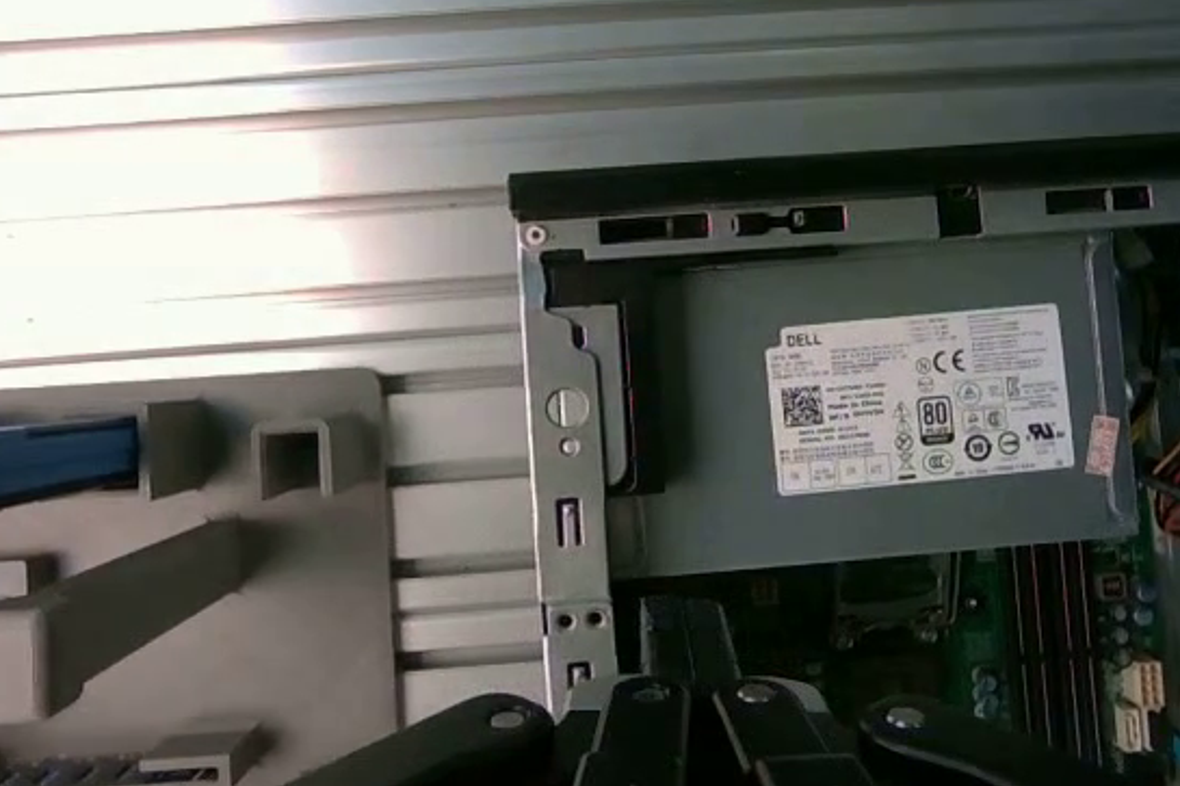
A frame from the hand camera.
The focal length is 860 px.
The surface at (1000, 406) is 6 in above the tabletop.
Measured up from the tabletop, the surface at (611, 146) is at 0 in.
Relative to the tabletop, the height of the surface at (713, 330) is 6 in.
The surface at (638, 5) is 0 in above the tabletop.
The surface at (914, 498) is 6 in above the tabletop.
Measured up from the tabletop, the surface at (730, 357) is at 6 in.
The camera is 15 in above the tabletop.
